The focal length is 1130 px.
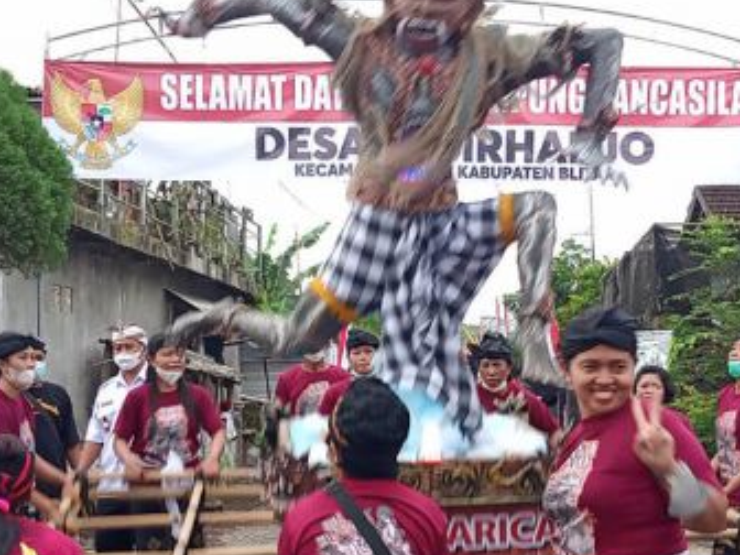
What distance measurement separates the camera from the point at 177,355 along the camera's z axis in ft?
17.2

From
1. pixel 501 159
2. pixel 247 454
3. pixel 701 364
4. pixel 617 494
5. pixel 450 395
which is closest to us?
pixel 617 494

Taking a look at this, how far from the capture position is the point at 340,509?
247cm

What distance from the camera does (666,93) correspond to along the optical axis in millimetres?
8497

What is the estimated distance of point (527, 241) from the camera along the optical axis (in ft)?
10.7

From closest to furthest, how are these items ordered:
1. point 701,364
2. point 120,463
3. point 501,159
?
point 120,463, point 501,159, point 701,364

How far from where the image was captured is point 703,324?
1056 cm

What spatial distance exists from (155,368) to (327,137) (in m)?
3.38

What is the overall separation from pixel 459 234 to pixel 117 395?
10.1 ft

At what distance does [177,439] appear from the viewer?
552 cm

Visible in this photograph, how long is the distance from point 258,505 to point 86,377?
7.89 meters

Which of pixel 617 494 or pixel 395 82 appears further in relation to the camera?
pixel 395 82

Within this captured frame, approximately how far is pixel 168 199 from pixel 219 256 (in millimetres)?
2833

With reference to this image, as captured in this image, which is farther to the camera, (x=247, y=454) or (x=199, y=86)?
(x=247, y=454)

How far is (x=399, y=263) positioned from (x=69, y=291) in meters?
9.60

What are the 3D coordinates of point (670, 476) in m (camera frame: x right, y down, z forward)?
(0.66, 0.43, 2.43)

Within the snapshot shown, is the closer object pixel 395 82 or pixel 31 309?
pixel 395 82

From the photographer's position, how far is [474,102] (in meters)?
3.38

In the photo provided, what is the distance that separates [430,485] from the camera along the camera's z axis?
10.1 feet

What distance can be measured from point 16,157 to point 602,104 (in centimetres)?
558

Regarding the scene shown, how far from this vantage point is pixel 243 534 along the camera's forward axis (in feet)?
36.9

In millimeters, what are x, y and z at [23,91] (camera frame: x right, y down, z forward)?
(-2641, -1410, 8831)

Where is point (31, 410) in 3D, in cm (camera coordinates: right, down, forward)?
(-159, 63, 536)
